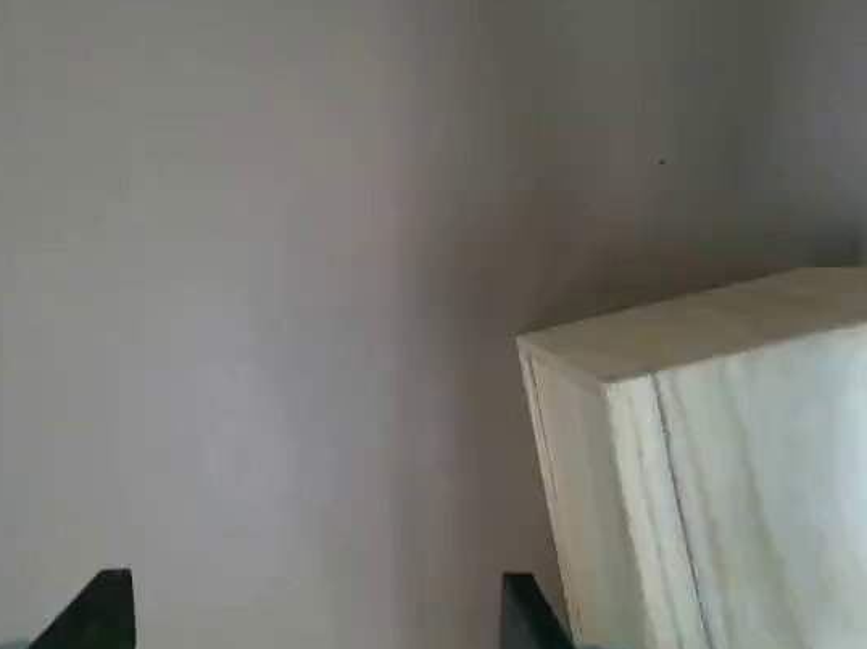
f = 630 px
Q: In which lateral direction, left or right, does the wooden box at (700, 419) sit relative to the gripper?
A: Right
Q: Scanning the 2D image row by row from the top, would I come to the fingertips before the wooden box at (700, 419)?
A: No
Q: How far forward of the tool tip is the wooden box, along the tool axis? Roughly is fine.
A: 199 mm
